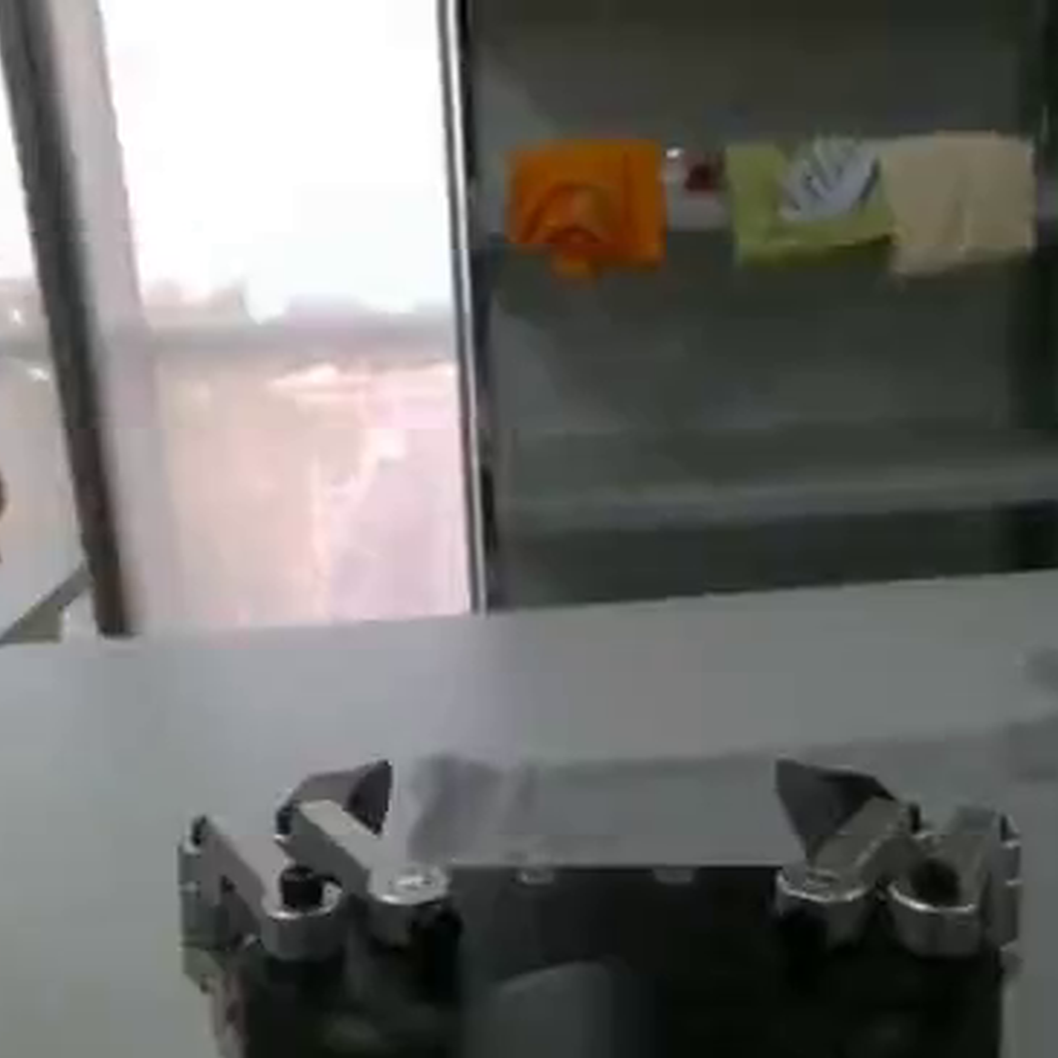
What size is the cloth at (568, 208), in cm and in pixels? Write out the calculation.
True size ≈ 18.3 cm
Endpoints: (508, 208), (665, 208)
Size in the image = 665 - 508 = 157 px
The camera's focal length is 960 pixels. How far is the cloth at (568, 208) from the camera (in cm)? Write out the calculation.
Distance from the camera = focal length * true size / size in the image = 960 * 18.3 / 157 = 111.9 cm
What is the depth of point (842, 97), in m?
1.491
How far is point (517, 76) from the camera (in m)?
1.444
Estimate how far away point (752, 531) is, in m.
1.593
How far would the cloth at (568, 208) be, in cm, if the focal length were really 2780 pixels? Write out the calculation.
Distance from the camera = focal length * true size / size in the image = 2780 * 18.3 / 157 = 324.0 cm
